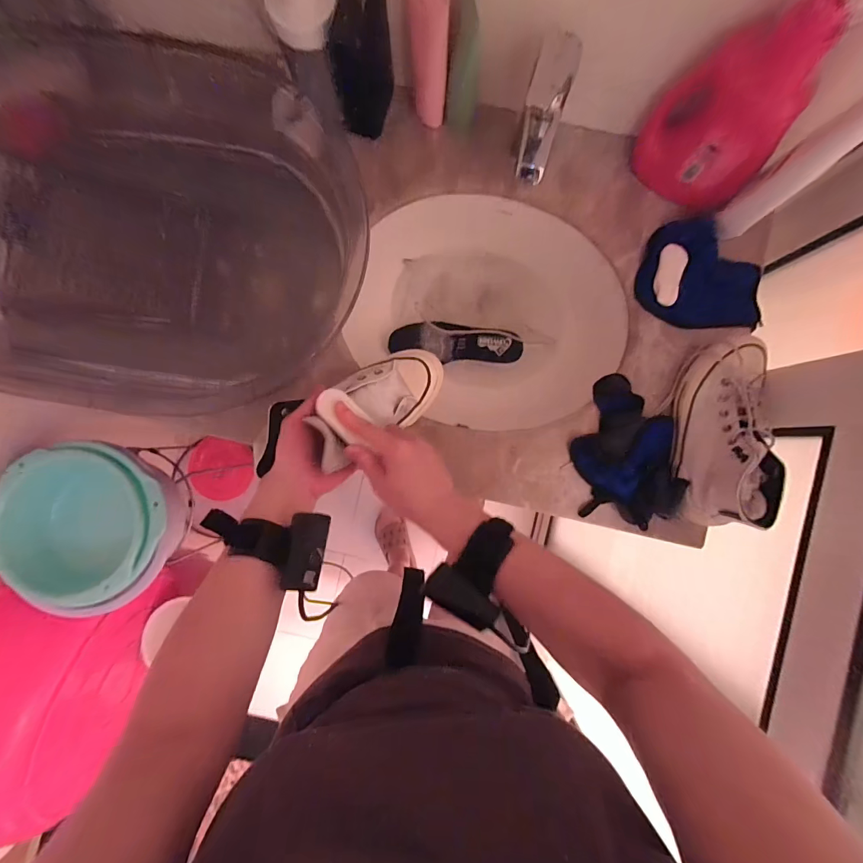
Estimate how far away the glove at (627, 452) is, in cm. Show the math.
Edges: (625, 376), (626, 521)
Real span: about 19.7 cm
Span in pixels = sqrt((626 - 625)^2 + (521 - 376)^2) = 145 px
Focal length: about 390 px
Distance = focal length * real span / span in pixels = 390 * 19.7 / 145 = 53.0 cm
